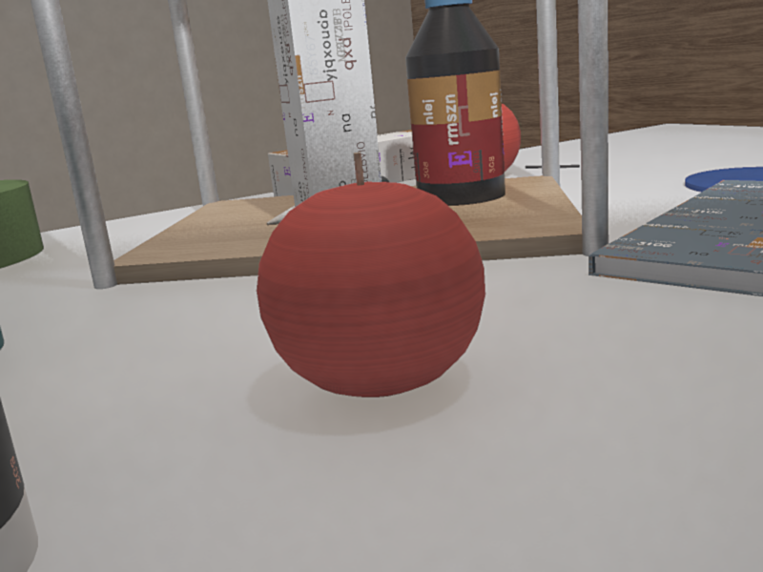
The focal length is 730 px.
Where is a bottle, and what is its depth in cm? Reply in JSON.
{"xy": [456, 106], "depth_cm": 46.0}
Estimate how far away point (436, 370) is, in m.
0.23
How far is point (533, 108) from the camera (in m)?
4.18
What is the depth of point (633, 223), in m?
0.43
